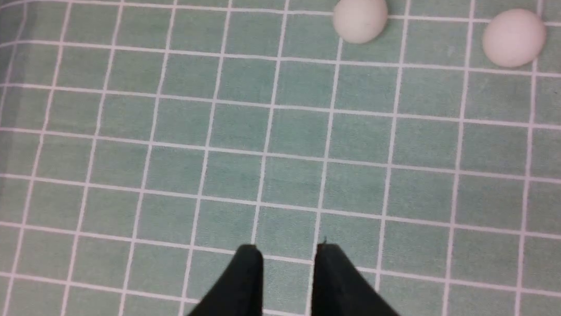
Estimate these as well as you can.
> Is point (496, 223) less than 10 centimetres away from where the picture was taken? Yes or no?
No.
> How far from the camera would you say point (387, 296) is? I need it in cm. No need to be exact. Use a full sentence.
Seen from the camera, point (387, 296) lies at a depth of 34 centimetres.
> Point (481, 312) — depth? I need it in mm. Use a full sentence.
Measured from the camera, point (481, 312) is 327 millimetres away.
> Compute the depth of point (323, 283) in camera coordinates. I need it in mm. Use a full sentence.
The distance between the lens and point (323, 283) is 97 millimetres.
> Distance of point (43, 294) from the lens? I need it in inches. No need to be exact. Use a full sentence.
The distance between the lens and point (43, 294) is 15 inches.
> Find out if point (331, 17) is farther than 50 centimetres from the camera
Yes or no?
No.
